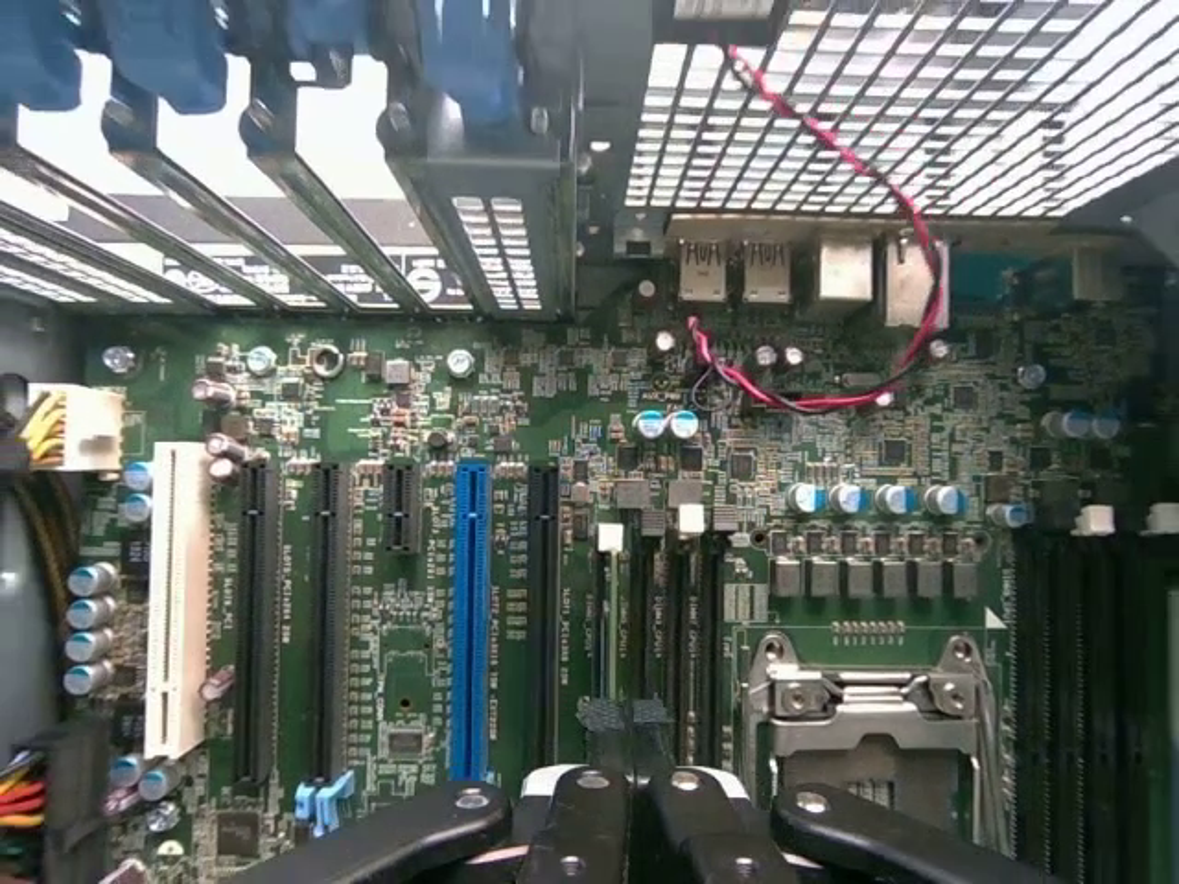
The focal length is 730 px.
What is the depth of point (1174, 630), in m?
0.216
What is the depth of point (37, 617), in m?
0.203
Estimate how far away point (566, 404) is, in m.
0.216
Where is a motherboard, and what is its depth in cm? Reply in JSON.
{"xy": [465, 544], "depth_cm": 20.4}
